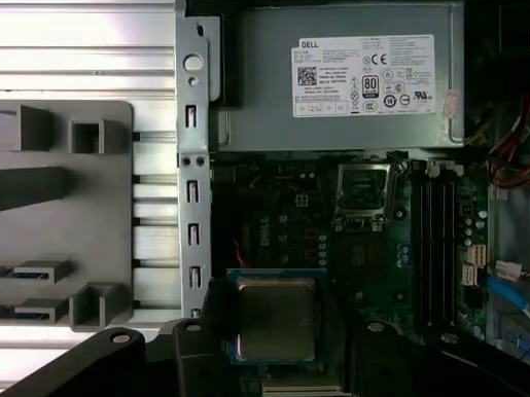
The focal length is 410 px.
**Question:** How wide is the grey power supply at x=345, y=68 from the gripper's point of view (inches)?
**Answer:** Around 3.0 inches.

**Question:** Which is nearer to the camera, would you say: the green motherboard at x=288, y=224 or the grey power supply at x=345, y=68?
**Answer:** The grey power supply.

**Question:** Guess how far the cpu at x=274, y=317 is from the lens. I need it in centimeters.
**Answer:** Around 15.3 centimeters.

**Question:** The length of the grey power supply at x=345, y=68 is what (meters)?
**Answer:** Around 0.118 meters.

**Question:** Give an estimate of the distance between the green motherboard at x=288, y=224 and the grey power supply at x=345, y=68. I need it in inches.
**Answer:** Around 7.1 inches.

